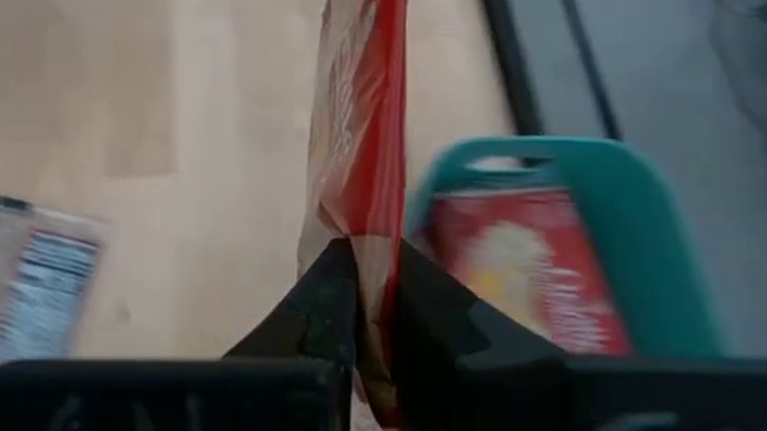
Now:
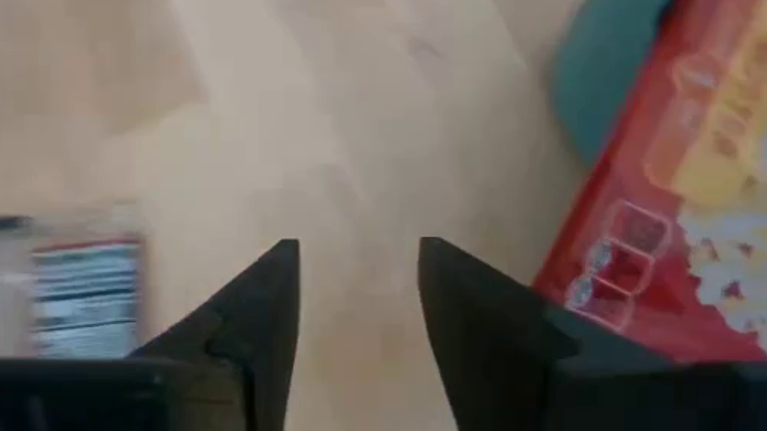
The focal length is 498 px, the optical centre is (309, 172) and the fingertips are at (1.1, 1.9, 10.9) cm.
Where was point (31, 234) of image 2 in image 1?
[32, 217]
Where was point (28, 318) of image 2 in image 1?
[12, 270]
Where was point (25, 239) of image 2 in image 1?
[27, 219]
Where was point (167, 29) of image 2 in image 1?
[167, 121]
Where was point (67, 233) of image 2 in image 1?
[56, 225]
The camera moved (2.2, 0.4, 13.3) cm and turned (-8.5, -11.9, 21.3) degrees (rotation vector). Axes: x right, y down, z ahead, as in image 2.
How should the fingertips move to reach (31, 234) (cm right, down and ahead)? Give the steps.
Same point in image 1: (32, 217)
Lens distortion: small
With the camera's turn undone = (32, 217) rotated by (8.5, 11.9, -21.3) degrees = (174, 214)
Parallax in x = 174 - 31 = 143 px
Pixels from centre = 174 - 309 = -135 px
Depth = (focal length * move right - pixels from centre * move ahead) / parallax = (498 * 2.2 - (-135) * 13.3) / 143 = (1095.6 - (-1795.5)) / 143 = 2891.1 / 143 = 20.2 cm
Right of the camera: about -11.4 cm
Down from the camera: about 2.6 cm
Offset = (right, down, depth) - fingertips = (-11.4, 2.6, 20.2) - (1.1, 1.9, 10.9) = (-12.5, 0.7, 9.3) cm
Would the fingertips close on that exact spot? no
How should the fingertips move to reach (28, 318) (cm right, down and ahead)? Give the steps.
Same point in image 1: (12, 270)
Lens distortion: small
With the camera's turn undone = (12, 270) rotated by (8.5, 11.9, -21.3) degrees = (178, 263)
Parallax in x = 178 - 28 = 150 px
Pixels from centre = 178 - 309 = -131 px
Depth = (focal length * move right - pixels from centre * move ahead) / parallax = (498 * 2.2 - (-131) * 13.3) / 150 = (1095.6 - (-1742.3)) / 150 = 2837.9 / 150 = 18.9 cm
Right of the camera = (x - centre x) * depth / focal length = (28 - 309) * 18.9 / 498 = -10.7 cm
Down from the camera = (y - centre y) * depth / focal length = (318 - 172) * 18.9 / 498 = 5.5 cm
Offset = (right, down, depth) - fingertips = (-10.7, 5.5, 18.9) - (1.1, 1.9, 10.9) = (-11.8, 3.6, 8.0) cm
Would the fingertips close on that exact spot? no
